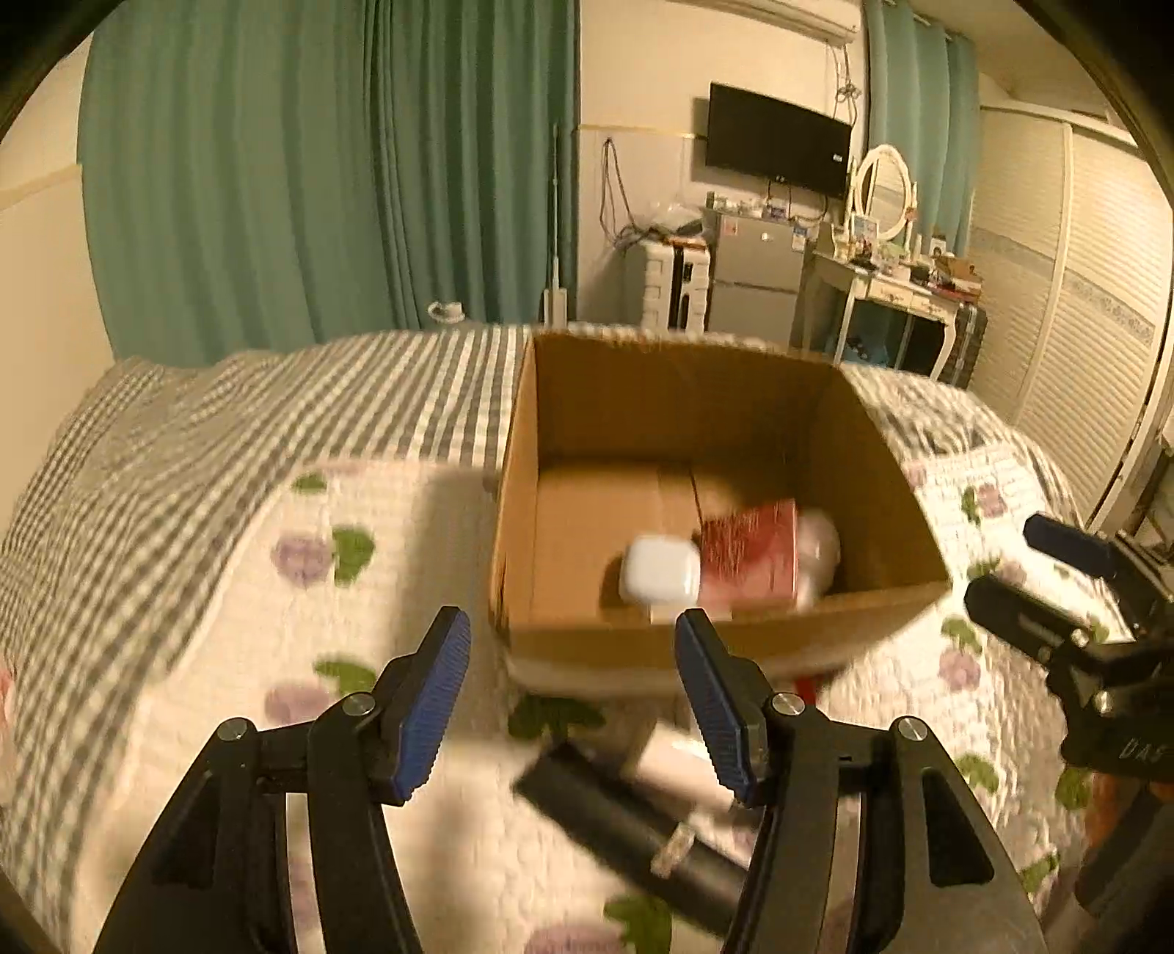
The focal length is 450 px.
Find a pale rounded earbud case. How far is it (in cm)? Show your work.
Pixel: (656, 569)
Opposite edges: (621, 568), (700, 574)
Size in pixels = √((700 − 621)² + (574 − 568)²) = 79 px
Actual size ≈ 4.9 cm
Depth = focal length × actual size ÷ size in pixels = 450 × 4.9 ÷ 79 = 27.9 cm
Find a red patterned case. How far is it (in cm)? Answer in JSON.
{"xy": [750, 549], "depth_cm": 26.8}
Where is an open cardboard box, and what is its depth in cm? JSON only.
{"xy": [866, 470], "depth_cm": 24.2}
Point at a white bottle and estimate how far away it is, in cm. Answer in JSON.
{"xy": [820, 547], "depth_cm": 25.9}
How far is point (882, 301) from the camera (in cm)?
148.5
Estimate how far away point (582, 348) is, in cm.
27.1
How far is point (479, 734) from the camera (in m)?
0.209
